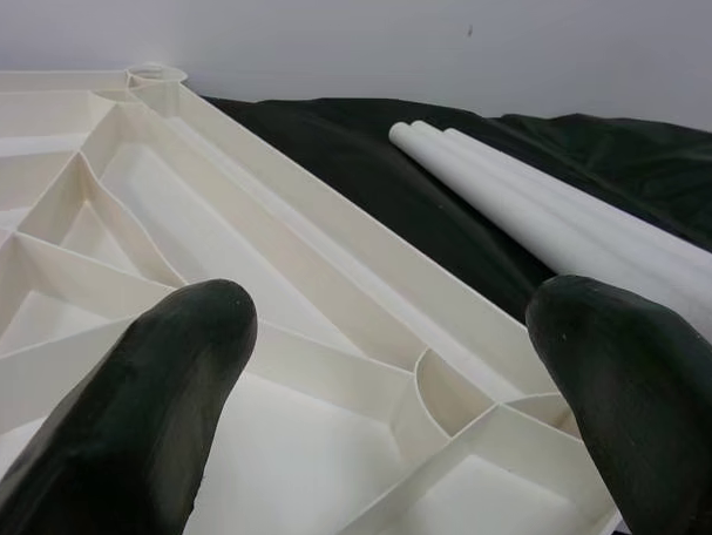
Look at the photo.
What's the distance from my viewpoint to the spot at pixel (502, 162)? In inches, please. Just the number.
17.9
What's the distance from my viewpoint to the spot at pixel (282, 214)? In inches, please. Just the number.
12.8
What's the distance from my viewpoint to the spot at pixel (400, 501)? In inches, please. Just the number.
6.5
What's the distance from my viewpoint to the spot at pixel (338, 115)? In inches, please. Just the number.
21.1
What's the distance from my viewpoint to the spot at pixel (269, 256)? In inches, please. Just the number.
11.3
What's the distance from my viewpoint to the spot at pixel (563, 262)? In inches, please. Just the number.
12.6
